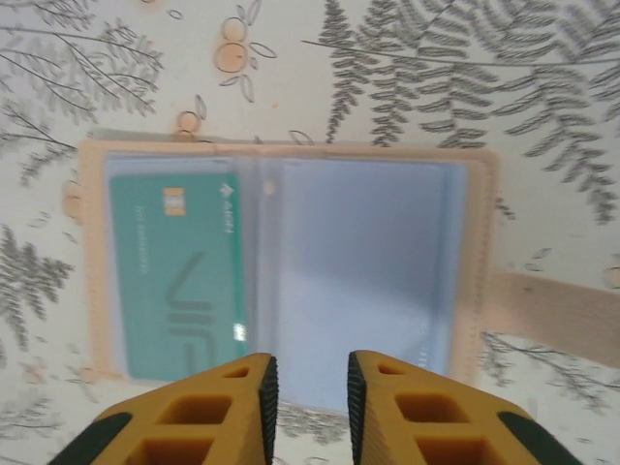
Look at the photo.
Laying a cloth over one half of the frame, right or left, which half leaves the teal credit card at 175,222 uncovered? right
If the gripper moved left, as seen from its wrist camera, would that carry it toward the teal credit card at 175,222? yes
